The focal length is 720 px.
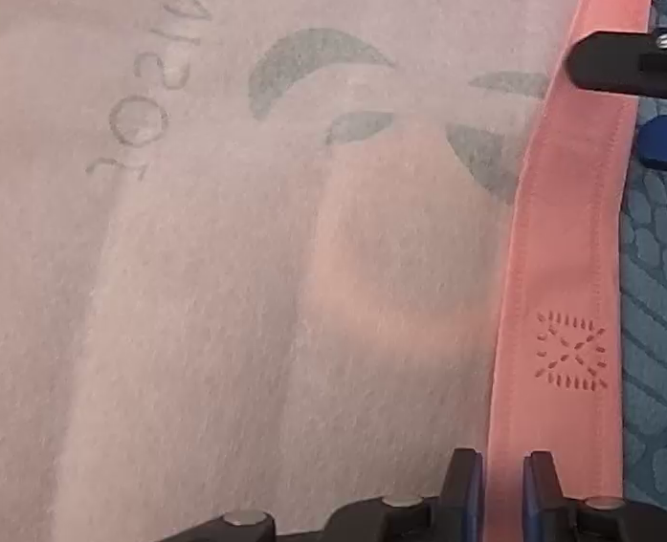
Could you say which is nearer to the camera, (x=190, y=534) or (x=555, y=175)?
(x=190, y=534)

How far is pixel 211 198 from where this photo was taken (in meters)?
0.185

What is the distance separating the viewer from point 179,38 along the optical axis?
199 millimetres

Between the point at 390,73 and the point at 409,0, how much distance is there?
3.0 cm

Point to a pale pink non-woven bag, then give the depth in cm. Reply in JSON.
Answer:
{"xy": [118, 181], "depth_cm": 18.3}

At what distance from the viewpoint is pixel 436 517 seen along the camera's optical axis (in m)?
0.105

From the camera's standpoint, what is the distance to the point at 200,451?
0.162 meters

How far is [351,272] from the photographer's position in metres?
0.183

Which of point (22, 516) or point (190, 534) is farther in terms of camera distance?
point (22, 516)

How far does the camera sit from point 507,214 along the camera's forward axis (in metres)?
0.194

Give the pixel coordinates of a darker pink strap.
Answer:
(576, 238)

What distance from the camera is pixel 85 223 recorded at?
17.7 cm

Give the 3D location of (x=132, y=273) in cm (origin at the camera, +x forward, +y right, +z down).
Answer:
(17.5, -5.0, 0.0)

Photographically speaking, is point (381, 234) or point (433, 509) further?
point (381, 234)

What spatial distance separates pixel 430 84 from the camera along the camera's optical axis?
207 mm

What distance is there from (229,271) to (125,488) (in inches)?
2.28

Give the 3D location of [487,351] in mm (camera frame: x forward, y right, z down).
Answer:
(180, 39, 20)

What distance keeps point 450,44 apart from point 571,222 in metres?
0.069

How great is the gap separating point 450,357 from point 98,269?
91 millimetres
